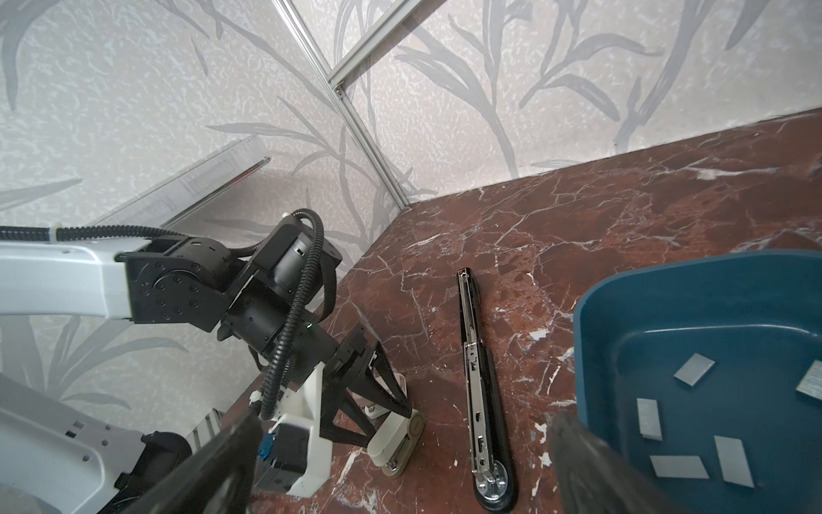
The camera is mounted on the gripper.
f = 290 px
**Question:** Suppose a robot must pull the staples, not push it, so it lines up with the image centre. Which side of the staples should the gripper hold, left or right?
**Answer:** Left

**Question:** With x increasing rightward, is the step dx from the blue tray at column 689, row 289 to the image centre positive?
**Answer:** No

